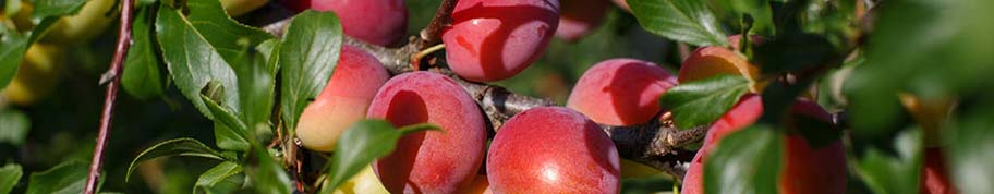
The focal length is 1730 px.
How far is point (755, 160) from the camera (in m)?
0.465
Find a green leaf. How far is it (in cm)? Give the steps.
Position in the image: (307, 60)
Edges: (288, 125), (322, 12)
Size in the image = √((322 - 288)² + (125 - 12)²) = 118 px
Actual size ≈ 3.9 cm
Depth = focal length · actual size / size in the image = 1730 · 3.9 / 118 = 57.2 cm
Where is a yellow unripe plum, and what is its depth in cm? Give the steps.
Position in the image: (341, 99)
Edges: (306, 147), (372, 56)
Size in the image = √((372 - 306)² + (147 - 56)²) = 112 px
Actual size ≈ 4.1 cm
Depth = focal length · actual size / size in the image = 1730 · 4.1 / 112 = 63.3 cm
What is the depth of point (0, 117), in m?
0.757
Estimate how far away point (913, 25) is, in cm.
39.4
